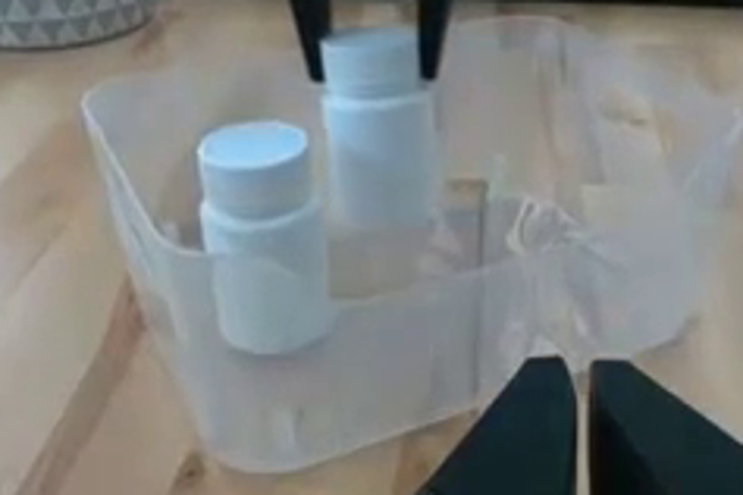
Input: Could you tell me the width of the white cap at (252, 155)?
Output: I'd put it at 1.3 in.
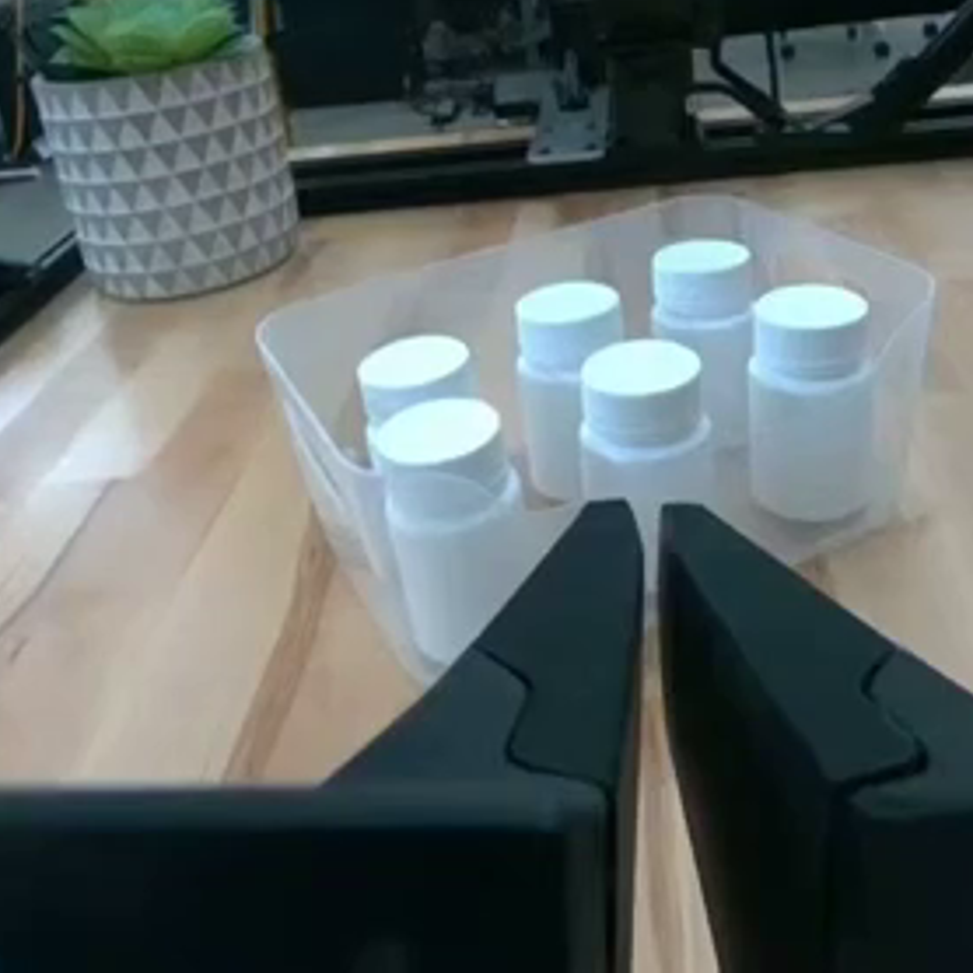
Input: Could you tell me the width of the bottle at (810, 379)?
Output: I'd put it at 1.5 in.
